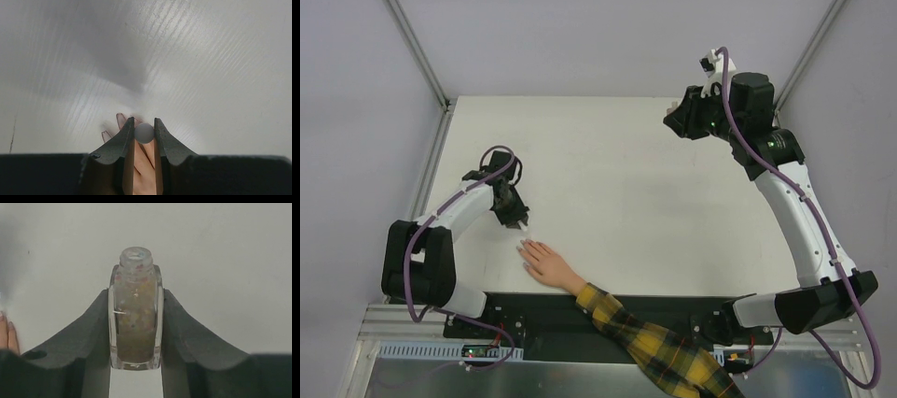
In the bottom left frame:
How big is the uncapped glitter polish bottle near (135, 311) along its longest side?
a. 49 mm b. 77 mm c. 122 mm
=> a
What's the actual width across the uncapped glitter polish bottle near (135, 311)?
a. 4 mm b. 21 mm c. 44 mm d. 10 mm
=> b
